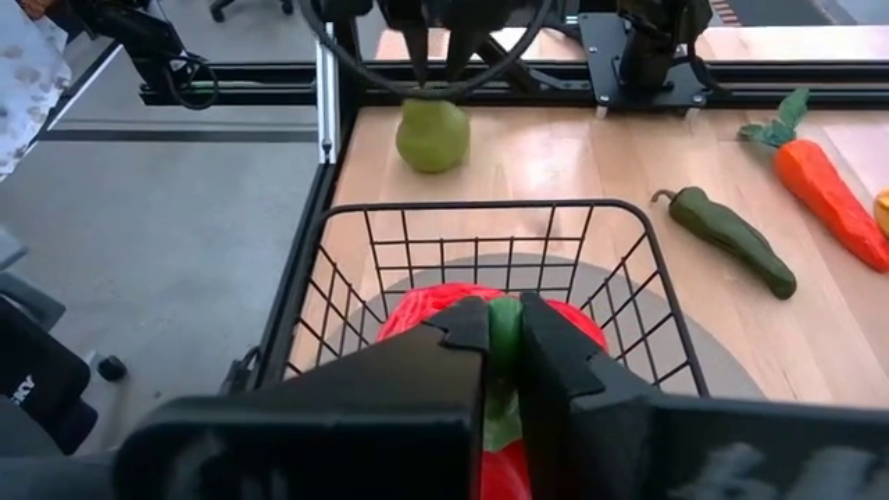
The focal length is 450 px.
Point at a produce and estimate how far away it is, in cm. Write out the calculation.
Pixel: (702, 215)
Endpoints: (720, 248), (742, 219)
Size in pixels = sqrt((742 - 720)^2 + (248 - 219)^2) = 36 px
True size ≈ 3.1 cm
Distance from the camera = focal length * true size / size in pixels = 450 * 3.1 / 36 = 38.8 cm
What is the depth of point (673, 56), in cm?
50.7
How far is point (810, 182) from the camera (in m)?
0.43
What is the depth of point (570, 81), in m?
0.55
